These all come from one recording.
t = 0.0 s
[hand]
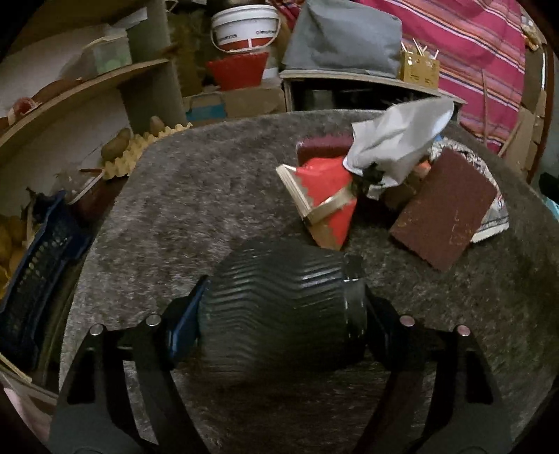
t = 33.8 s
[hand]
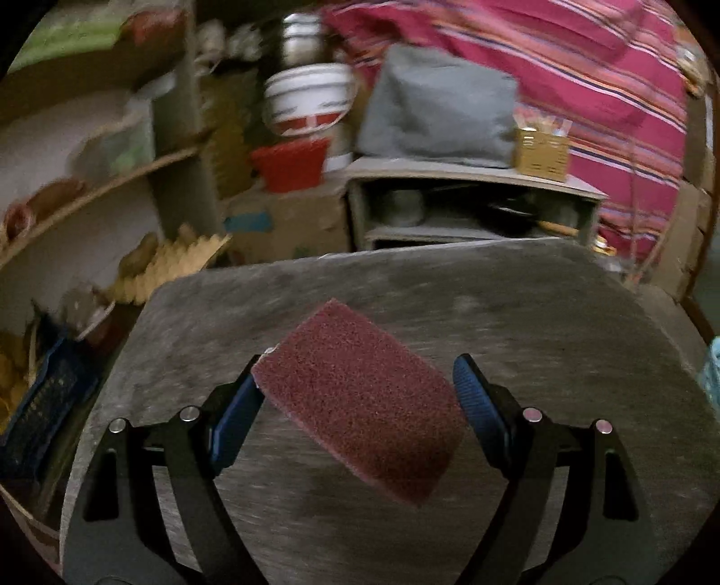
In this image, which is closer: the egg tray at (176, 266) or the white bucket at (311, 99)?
The egg tray.

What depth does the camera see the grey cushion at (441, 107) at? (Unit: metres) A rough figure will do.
0.61 meters.

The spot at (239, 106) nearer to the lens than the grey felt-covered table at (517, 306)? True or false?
False.

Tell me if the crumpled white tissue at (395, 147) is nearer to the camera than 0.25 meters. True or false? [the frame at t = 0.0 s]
True.

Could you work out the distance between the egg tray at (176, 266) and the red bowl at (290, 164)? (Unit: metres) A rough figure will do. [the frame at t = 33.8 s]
0.38 meters.

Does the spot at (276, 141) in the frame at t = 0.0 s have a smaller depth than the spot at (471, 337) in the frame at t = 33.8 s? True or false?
False.

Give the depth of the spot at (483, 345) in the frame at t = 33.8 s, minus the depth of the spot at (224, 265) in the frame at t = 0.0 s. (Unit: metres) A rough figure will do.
0.14 meters.

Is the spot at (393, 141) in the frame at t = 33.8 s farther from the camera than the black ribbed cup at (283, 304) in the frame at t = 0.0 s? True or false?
True.

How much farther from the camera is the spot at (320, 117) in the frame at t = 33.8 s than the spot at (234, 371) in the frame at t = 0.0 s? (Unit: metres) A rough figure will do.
0.66 meters.

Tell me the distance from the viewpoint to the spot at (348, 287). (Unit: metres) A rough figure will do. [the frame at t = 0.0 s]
0.09 meters.

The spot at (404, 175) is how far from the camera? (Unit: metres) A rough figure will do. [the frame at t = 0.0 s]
0.11 meters.

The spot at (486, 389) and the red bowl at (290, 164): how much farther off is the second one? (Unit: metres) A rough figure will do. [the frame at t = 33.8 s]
0.55 meters.

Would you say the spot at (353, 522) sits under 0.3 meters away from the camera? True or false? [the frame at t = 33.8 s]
True.

